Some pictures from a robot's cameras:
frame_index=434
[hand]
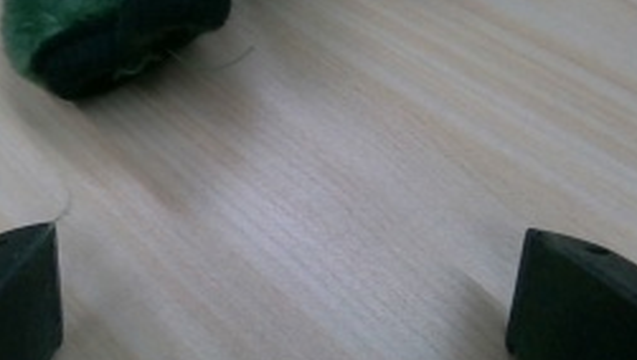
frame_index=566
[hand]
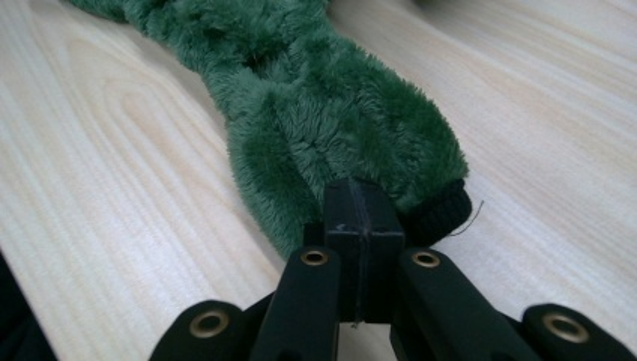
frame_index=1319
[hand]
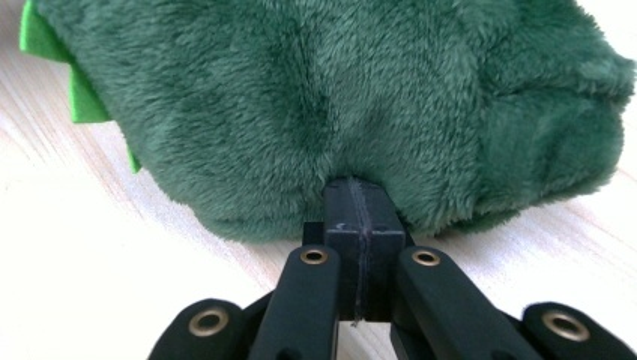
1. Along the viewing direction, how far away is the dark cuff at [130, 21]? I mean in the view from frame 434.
Estimated at 10.6cm.
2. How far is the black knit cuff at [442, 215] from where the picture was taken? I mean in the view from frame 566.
Approximately 8.3cm.
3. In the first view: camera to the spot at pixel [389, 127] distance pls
Maybe 12.8cm.
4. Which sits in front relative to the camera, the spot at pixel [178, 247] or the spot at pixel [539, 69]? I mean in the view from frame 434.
The spot at pixel [178, 247] is nearer.
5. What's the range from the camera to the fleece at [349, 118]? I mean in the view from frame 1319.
Maybe 9.4cm.
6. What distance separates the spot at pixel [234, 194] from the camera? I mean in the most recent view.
The depth is 10.5cm.
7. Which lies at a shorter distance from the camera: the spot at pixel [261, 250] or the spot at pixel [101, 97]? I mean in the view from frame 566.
It's the spot at pixel [261, 250].
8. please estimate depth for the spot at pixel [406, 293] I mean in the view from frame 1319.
Roughly 6.4cm.
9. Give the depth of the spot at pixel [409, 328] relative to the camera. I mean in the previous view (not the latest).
Estimated at 6.6cm.
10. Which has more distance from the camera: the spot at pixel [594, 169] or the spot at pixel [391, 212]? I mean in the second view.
The spot at pixel [594, 169] is farther.
